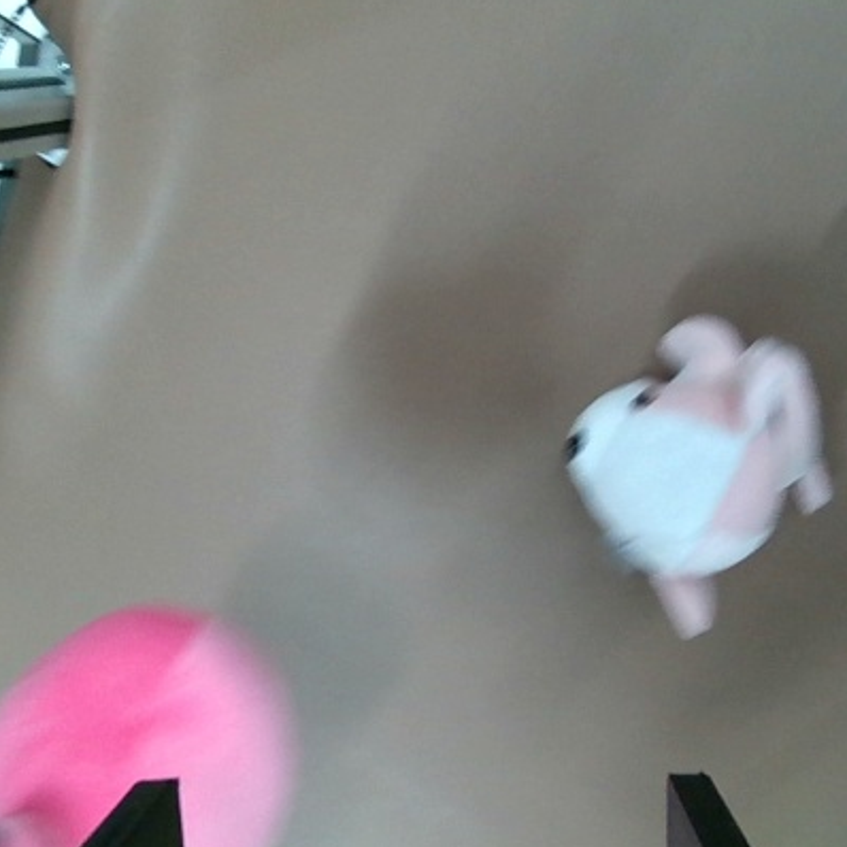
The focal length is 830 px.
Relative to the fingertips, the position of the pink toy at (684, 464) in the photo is higher.
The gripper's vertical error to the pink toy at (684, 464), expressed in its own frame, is 43 millimeters up.
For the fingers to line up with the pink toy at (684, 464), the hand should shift 115 millimeters right.
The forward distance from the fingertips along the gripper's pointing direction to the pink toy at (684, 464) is 251 millimeters.
